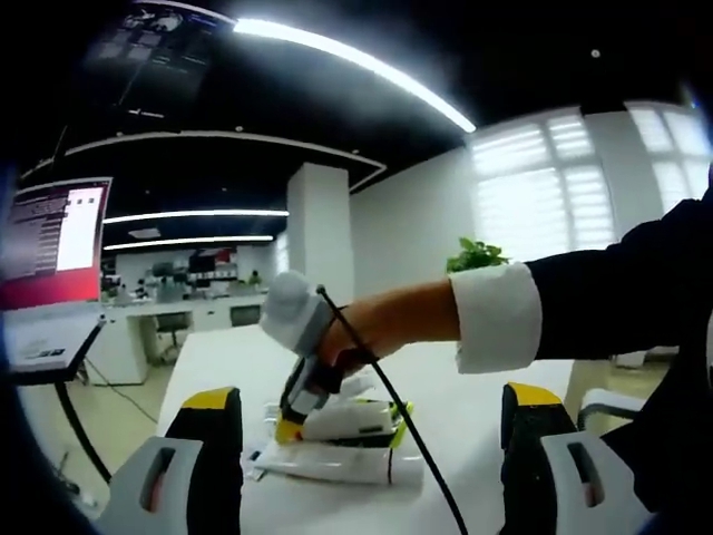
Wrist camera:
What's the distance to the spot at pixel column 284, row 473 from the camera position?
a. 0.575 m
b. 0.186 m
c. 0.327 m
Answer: b
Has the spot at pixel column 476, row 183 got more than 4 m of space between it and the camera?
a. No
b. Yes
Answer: a
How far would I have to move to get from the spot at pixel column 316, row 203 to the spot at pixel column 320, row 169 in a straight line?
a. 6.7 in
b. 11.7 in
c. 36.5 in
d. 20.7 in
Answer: d
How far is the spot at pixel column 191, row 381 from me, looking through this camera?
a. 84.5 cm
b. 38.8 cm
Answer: b
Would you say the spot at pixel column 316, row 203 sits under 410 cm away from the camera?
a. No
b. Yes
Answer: b
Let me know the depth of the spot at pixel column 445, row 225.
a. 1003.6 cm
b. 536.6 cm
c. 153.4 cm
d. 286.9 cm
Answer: d
